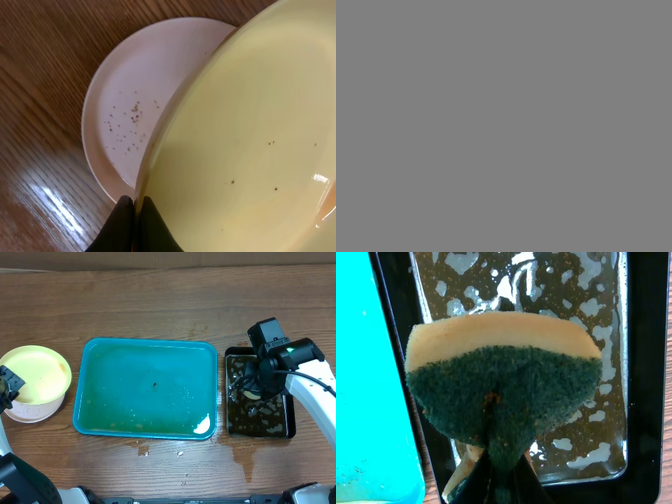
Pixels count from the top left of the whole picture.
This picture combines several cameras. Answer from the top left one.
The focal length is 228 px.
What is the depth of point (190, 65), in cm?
21.4
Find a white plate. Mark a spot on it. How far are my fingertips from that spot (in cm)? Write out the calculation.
Where the fingertips would meet: at (133, 207), depth ≈ 9.5 cm
White plate: at (128, 120), depth ≈ 22.2 cm
Ahead = object depth - fingertip depth = 22.2 - 9.5 = 12.7 cm
Right of the fingertips ≈ -0.6 cm
Down from the fingertips ≈ -4.0 cm
Straight-line distance = sqrt(ahead^2 + right^2 + down^2) = sqrt(12.7^2 + (-0.6)^2 + (-4.0)^2) = 13.3 cm
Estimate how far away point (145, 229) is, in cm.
6.6
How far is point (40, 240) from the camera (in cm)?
24.2
